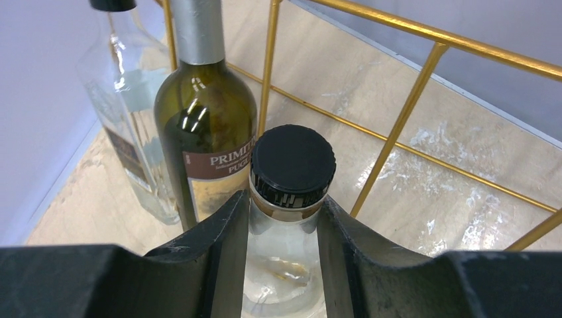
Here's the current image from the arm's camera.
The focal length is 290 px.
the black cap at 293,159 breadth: 2.9 centimetres
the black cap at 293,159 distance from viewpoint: 10.0 centimetres
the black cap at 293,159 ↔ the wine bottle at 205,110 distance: 10.8 centimetres
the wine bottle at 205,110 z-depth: 18.6 centimetres
